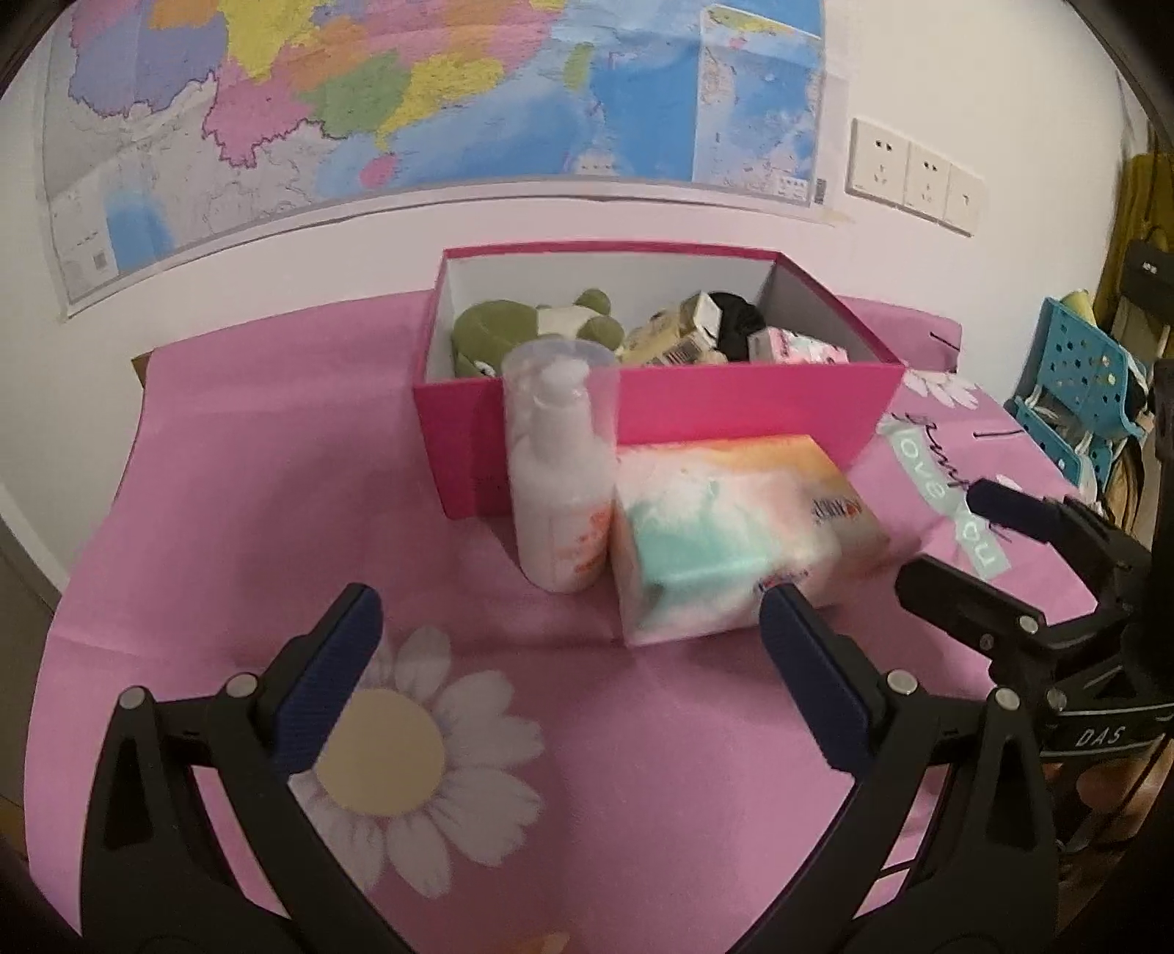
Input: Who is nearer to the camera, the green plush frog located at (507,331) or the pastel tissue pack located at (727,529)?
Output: That's the pastel tissue pack.
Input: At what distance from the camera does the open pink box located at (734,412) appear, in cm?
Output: It's 21.9 cm away.
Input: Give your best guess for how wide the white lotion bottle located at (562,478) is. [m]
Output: Just about 0.045 m.
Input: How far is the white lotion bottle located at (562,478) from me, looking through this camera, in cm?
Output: About 17.2 cm from the camera.
